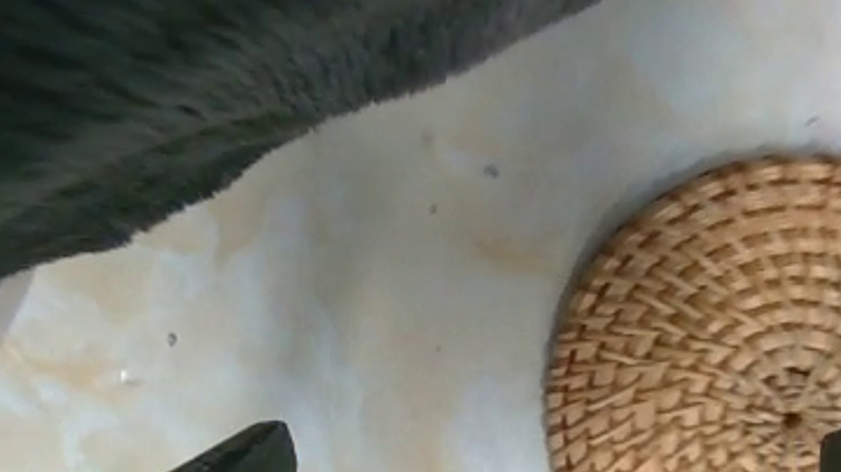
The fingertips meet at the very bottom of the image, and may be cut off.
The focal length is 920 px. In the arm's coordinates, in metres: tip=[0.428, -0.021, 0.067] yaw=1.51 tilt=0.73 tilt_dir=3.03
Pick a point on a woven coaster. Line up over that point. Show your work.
Woven coaster: pixel (797, 297)
Where the gripper would land: (551, 394)
Error right in the image ≈ 0.053 m
Error up in the image ≈ 0.020 m
Image right, in the arm's axes = (cos(yaw), sin(yaw)) = (cos(1.51), sin(1.51)) = (0.061, 0.998)
Image up, in the arm's axes = (-sin(yaw), cos(yaw)) = (-0.998, 0.061)
Move = error right * image right + error up * image up = 0.053 * (0.061, 0.998) + 0.020 * (-0.998, 0.061) = (-0.017, 0.054) m
Target = tip + move = (0.428, -0.021) + (-0.017, 0.054) = (0.411, 0.033) m
Length of the move = sqrt((-0.017)^2 + 0.054^2) = 0.057 m
Already lined up (within 0.02 m)? 0.057 >= 0.02, so no
